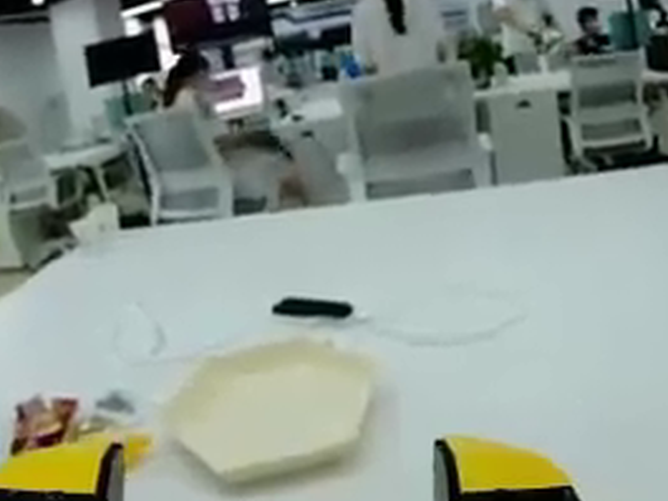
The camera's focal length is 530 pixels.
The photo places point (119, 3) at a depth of 16.7 feet.
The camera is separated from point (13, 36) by 17.2 feet.
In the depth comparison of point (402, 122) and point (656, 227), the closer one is point (656, 227).
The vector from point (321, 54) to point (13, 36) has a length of 12.7 feet.
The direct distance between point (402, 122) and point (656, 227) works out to 3.8 feet.
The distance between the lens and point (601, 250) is 2.4 feet.
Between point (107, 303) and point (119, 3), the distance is 17.8 feet.
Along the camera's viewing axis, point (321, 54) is 15.2 feet out.
